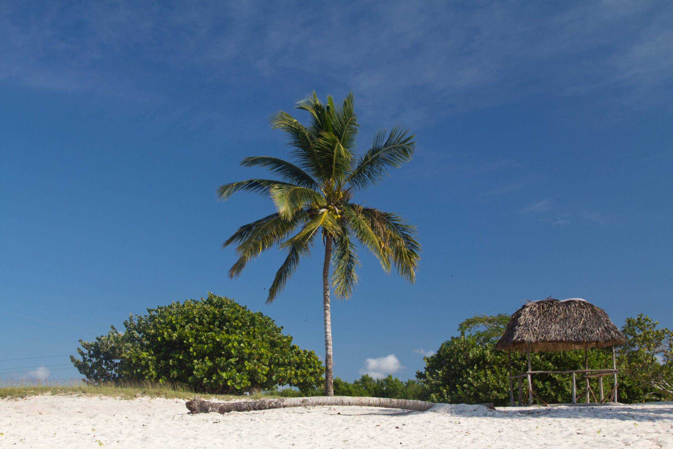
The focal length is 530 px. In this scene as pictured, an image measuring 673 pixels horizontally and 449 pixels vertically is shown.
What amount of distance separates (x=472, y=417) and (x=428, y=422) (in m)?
1.18

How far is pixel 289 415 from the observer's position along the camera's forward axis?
12094 mm

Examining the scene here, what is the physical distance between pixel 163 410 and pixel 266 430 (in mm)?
3928

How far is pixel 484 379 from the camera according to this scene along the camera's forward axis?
16.6 metres

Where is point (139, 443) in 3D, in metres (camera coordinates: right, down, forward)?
(-3.49, 3.87, 9.34)

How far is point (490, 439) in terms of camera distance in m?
9.14

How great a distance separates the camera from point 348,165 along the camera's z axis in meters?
16.7

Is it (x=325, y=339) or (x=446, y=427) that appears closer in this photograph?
(x=446, y=427)

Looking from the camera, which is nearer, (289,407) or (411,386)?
(289,407)

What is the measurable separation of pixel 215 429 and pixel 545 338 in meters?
8.10

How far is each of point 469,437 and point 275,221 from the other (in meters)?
9.21

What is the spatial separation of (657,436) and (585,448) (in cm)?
160

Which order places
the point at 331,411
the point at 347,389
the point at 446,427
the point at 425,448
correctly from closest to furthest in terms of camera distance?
1. the point at 425,448
2. the point at 446,427
3. the point at 331,411
4. the point at 347,389

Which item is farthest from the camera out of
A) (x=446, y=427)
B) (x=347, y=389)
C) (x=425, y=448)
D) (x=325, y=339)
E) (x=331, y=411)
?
(x=347, y=389)

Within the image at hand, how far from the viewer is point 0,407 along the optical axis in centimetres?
1235

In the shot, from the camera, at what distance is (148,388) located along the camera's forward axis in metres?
15.5

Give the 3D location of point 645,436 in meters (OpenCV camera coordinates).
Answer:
(5.18, 3.55, 8.82)

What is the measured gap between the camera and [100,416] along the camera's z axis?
11750 millimetres

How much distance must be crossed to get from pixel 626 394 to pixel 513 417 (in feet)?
26.8

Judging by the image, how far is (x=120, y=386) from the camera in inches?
695

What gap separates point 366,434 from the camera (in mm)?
9672

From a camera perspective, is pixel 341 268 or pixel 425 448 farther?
pixel 341 268

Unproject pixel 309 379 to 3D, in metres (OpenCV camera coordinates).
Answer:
(-1.05, 5.97, 20.25)
